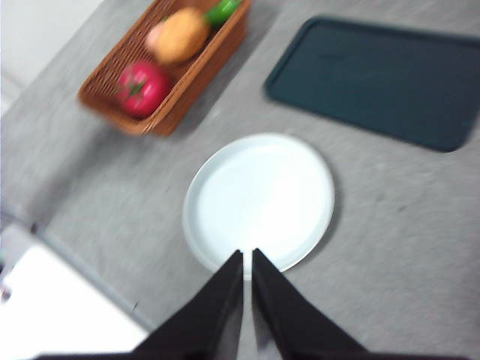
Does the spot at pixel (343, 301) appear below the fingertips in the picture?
Yes.
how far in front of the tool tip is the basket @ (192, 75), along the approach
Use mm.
389 millimeters.
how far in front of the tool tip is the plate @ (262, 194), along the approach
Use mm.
280 millimeters.
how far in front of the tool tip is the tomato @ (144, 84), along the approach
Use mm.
416 millimeters.
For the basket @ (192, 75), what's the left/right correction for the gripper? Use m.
Left by 0.075 meters.
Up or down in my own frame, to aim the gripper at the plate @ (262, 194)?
Down.
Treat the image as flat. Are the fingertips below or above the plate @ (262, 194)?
Below.
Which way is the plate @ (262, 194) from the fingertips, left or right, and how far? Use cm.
Right by 2.1 centimeters.
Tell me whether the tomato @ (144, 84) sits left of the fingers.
Yes.
